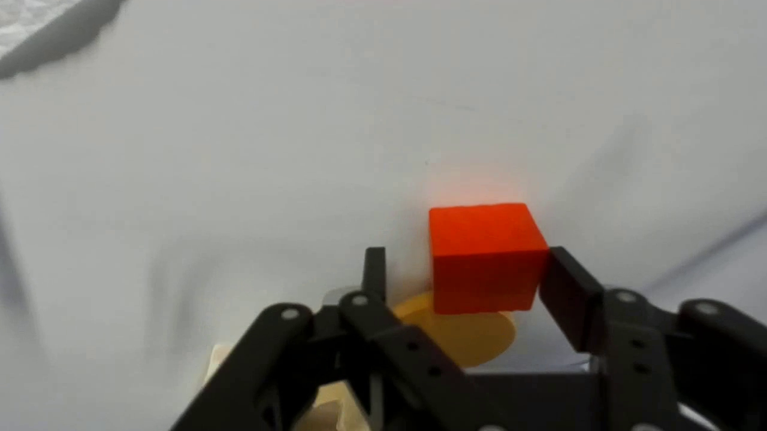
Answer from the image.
A grasp on the orange block requires a jaw opening of about 1.6 in.
The camera's distance to the orange block comes out to 6.1 in.
